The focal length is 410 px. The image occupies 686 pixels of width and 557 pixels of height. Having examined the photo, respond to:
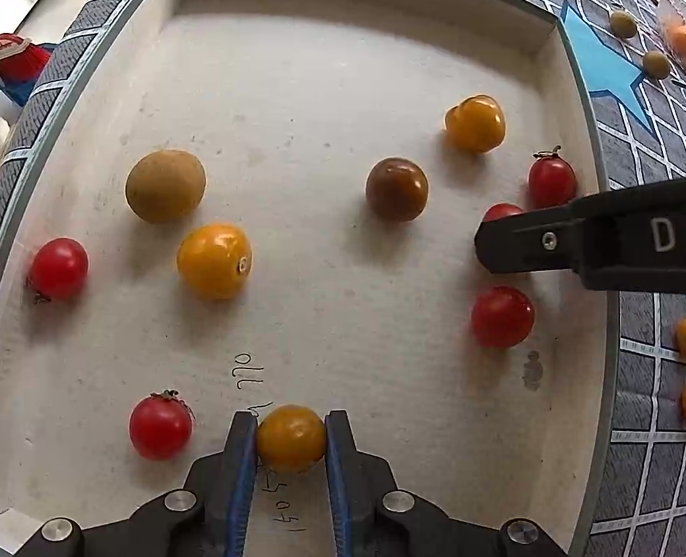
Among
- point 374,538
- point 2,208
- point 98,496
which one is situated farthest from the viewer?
point 2,208

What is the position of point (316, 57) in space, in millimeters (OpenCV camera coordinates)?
(-10, -106, 174)

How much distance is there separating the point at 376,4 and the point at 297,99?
0.092 m

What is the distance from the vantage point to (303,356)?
0.134 metres

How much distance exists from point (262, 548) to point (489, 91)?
226 millimetres

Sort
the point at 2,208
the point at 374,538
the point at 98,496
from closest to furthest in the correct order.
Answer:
the point at 374,538 → the point at 98,496 → the point at 2,208

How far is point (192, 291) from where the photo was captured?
13.4 centimetres

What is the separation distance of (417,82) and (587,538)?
20.2 cm

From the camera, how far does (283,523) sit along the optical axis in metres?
0.118

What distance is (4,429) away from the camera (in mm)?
102

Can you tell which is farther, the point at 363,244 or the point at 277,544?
the point at 363,244

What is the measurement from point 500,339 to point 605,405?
1.88 inches

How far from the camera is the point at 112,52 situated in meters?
0.134

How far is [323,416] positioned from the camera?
5.10 inches

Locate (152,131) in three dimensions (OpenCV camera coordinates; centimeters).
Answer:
(-7.8, -6.5, 15.1)

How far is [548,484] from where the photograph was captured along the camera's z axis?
0.434ft

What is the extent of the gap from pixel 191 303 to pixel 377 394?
0.071 meters

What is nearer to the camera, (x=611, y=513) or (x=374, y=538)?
(x=374, y=538)

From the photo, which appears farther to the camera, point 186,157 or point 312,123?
point 312,123

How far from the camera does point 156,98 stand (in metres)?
0.157

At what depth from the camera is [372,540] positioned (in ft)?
0.225

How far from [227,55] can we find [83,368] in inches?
5.99

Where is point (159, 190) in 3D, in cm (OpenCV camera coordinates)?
(-5.8, -2.9, 12.0)
